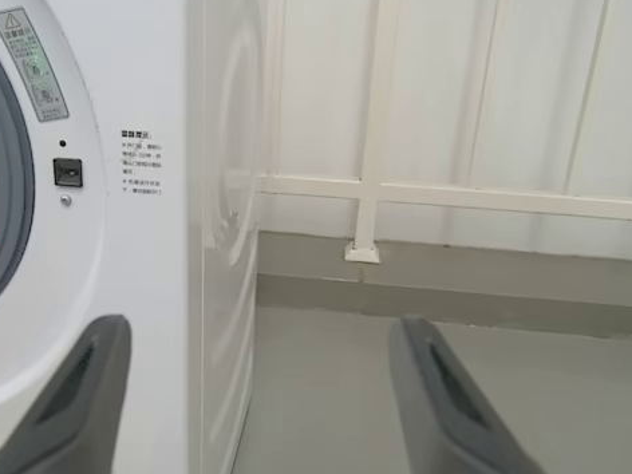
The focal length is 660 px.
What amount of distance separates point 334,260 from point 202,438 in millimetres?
760

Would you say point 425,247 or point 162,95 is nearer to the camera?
point 162,95

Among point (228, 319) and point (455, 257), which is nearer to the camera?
point (228, 319)

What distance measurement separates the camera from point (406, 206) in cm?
141.2

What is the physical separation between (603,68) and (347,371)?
715mm

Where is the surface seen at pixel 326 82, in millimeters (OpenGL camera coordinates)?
(16, 294, -1250)

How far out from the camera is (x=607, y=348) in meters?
1.210

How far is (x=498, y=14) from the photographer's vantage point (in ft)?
3.882

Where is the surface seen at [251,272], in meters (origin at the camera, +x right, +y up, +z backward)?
(-0.081, -0.043, -0.798)

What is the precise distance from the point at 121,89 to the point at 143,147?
0.139ft

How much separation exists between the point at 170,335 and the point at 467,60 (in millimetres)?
958

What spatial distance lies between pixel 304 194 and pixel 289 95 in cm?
21.7

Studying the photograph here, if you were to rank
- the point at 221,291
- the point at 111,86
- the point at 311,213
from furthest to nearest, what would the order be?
the point at 311,213
the point at 221,291
the point at 111,86

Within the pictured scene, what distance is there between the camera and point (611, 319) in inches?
49.54

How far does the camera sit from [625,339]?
1.250m

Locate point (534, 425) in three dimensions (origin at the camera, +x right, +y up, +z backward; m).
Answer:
(0.309, -0.269, -0.981)

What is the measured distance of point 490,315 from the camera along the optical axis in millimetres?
1266

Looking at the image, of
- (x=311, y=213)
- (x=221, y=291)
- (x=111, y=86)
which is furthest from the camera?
(x=311, y=213)

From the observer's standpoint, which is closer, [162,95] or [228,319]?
[162,95]

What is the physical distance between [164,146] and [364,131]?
87.5 cm

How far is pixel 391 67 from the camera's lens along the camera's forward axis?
1160 millimetres

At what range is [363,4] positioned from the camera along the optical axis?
3.937 feet

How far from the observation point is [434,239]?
57.20 inches
